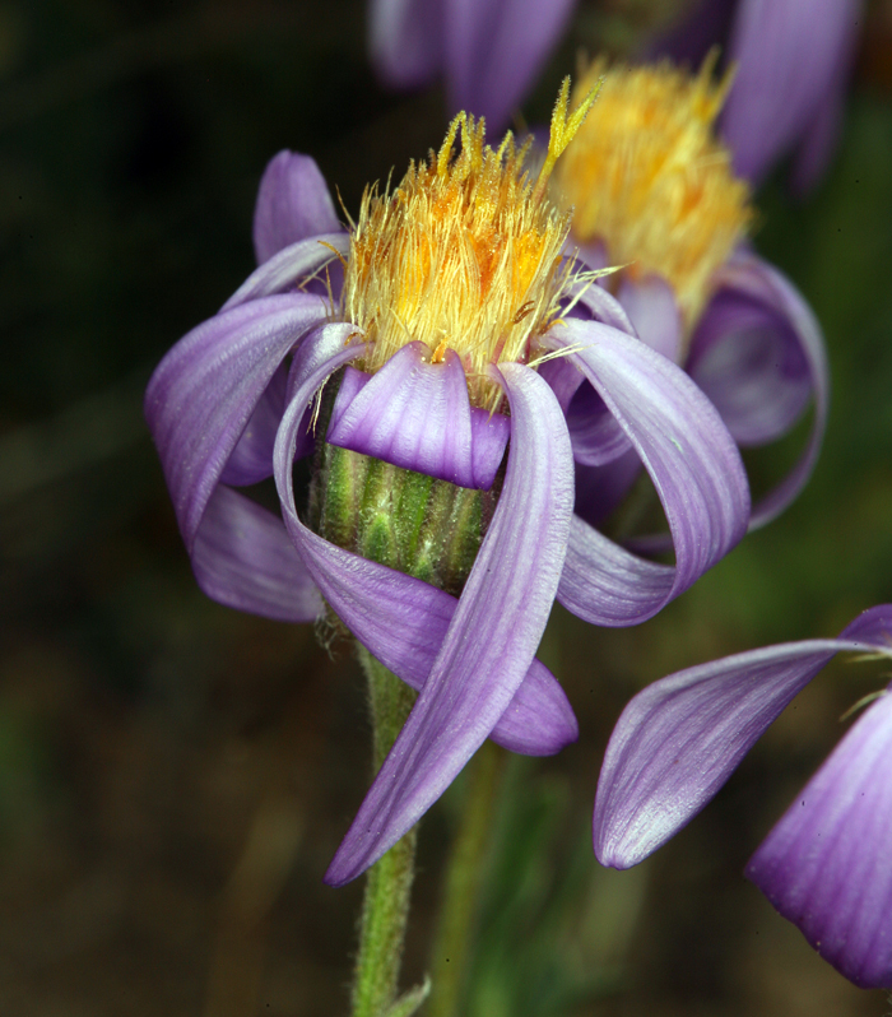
1. how far is the flower at pixel (438, 419) from the drooping petal at pixel (478, 628) in real life
[inches] Number only.
0.3
2. Would you mind estimating how wide the flower at pixel (438, 419) is? [inches] Number only.
0.8
3. What is the length of the drooping petal at pixel (478, 628) at its widest or tallest, whichever is longer? [inches] Number only.
0.7
